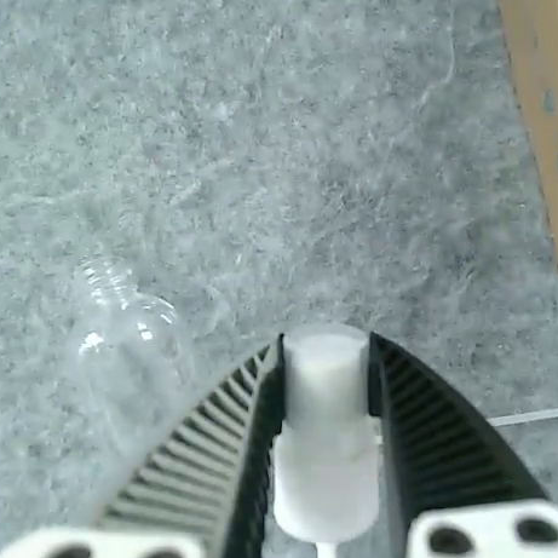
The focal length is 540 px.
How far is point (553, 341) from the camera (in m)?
0.218
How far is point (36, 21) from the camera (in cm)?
23.6
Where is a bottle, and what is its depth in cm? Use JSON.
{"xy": [130, 344], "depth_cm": 21.6}
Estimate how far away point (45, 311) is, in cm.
21.8
